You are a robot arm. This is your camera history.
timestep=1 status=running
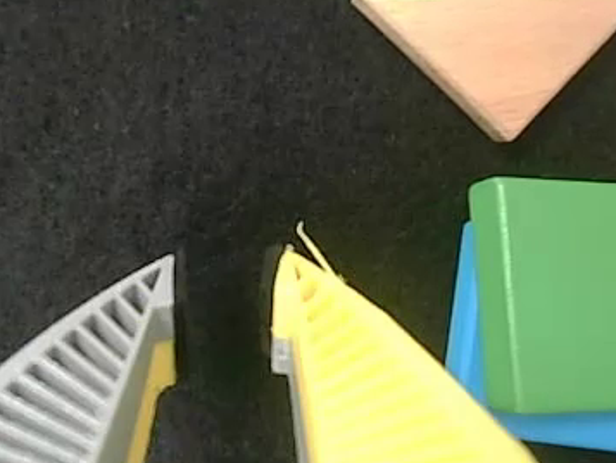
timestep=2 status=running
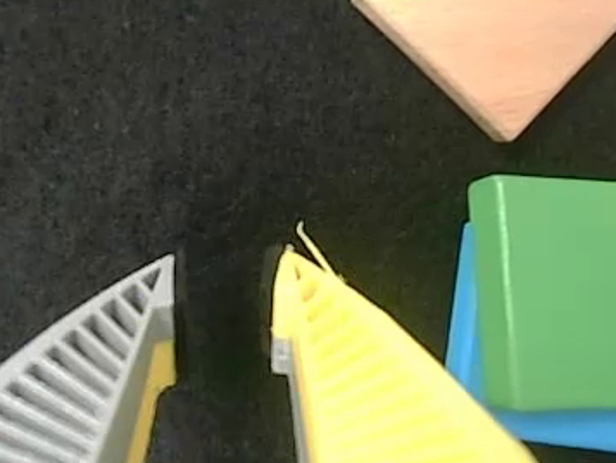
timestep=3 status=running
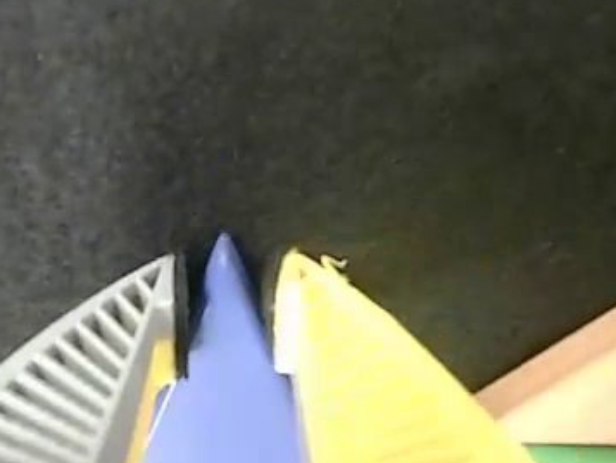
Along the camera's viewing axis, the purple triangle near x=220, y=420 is 12.3 cm out.
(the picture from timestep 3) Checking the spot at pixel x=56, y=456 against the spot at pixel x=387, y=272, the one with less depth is the spot at pixel x=56, y=456.
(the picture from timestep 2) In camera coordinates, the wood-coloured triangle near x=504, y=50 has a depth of 12.8 cm.
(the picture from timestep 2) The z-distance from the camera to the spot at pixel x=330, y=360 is 10.6 cm.
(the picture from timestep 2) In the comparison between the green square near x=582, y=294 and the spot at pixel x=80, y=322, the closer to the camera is the spot at pixel x=80, y=322.
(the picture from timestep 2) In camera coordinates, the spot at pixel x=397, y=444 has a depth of 9.2 cm.
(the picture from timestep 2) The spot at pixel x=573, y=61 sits 12.9 cm from the camera.
